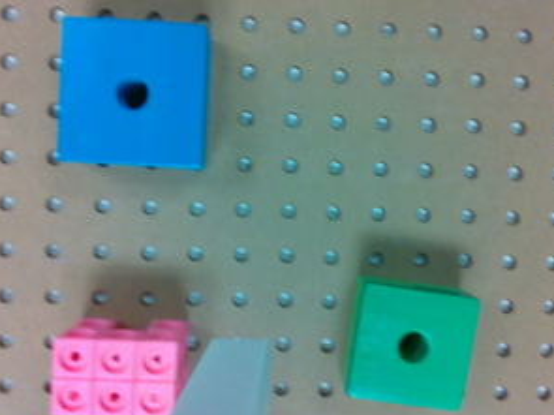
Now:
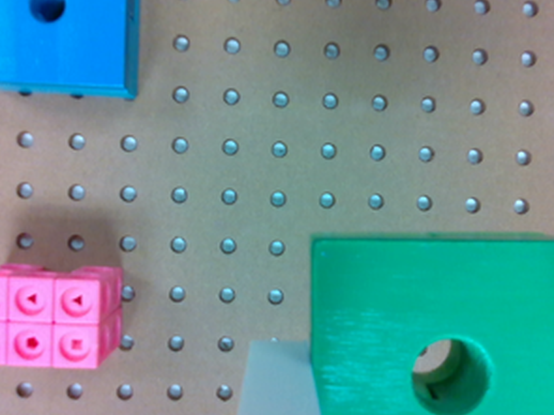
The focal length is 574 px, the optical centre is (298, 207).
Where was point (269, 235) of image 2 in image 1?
[322, 290]
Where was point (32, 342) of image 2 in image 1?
[115, 397]
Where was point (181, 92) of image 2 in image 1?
[244, 162]
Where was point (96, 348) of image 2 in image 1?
[172, 401]
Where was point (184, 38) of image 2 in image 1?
[249, 113]
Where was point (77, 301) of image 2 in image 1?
[156, 359]
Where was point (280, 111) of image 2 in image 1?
[335, 178]
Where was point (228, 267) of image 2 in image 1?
[284, 319]
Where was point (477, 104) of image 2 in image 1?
[515, 170]
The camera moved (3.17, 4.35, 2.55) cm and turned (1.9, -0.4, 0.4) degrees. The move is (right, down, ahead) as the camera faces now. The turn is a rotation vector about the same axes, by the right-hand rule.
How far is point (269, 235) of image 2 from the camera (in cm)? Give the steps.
In image 1: (322, 290)
Lens distortion: small
Without the rotation = (322, 290) rotated by (-1.9, 0.4, -0.4) degrees = (327, 309)
Disparity in y = 309 - 235 = 74 px
Pixels from centre = 309 - 207 = 102 px
Depth = (focal length * move down - pixels from centre * move ahead) / disparity = (574 * 4.35 - 102 * 2.55) / 74 = (2496.9 - 260.1) / 74 = 2236.8 / 74 = 30.2 cm
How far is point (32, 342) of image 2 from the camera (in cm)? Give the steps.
In image 1: (115, 397)
Lens distortion: small
Without the rotation = (115, 397) rotated by (-1.9, 0.4, -0.4) degrees = (119, 419)
Disparity in x = 119 - 32 = 87 px
Pixels from centre = 119 - 298 = -179 px
Depth = (focal length * move right - pixels from centre * move ahead) / disparity = (574 * 3.17 - (-179) * 2.55) / 87 = (1819.58 - (-456.45)) / 87 = 2276.03 / 87 = 26.2 cm
